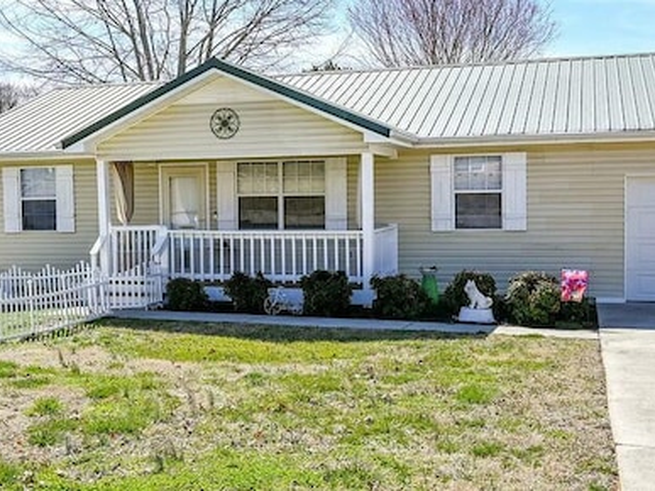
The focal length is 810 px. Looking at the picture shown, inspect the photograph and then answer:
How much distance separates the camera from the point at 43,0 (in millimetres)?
26277

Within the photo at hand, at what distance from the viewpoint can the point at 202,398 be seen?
6.56m

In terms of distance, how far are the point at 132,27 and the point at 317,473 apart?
25475 millimetres

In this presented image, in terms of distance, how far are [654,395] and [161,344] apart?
532 centimetres

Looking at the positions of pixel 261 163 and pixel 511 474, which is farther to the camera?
pixel 261 163

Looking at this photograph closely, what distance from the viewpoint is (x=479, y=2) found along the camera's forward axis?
29.9 meters

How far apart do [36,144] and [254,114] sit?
4878mm

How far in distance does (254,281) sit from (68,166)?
4.99 m

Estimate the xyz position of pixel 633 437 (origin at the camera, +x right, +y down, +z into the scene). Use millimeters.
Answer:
(2028, 1271, 5272)

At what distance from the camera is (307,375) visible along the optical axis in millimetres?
7427

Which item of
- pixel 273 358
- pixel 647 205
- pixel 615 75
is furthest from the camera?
pixel 615 75

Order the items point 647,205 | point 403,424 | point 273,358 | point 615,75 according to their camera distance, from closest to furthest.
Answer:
point 403,424, point 273,358, point 647,205, point 615,75

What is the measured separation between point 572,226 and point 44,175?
371 inches

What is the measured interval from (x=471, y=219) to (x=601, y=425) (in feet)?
23.9

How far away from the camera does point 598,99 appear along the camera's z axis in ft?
42.4

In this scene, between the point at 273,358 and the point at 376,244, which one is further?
the point at 376,244

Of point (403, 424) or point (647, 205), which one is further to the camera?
point (647, 205)

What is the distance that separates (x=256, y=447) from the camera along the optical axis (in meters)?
5.24

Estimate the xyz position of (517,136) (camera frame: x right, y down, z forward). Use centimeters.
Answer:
(280, -161, 1182)

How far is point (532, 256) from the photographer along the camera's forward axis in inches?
488

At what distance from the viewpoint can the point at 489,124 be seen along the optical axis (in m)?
12.5

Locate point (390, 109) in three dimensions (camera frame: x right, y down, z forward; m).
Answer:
(1.08, -2.35, 13.85)

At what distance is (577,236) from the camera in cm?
1222
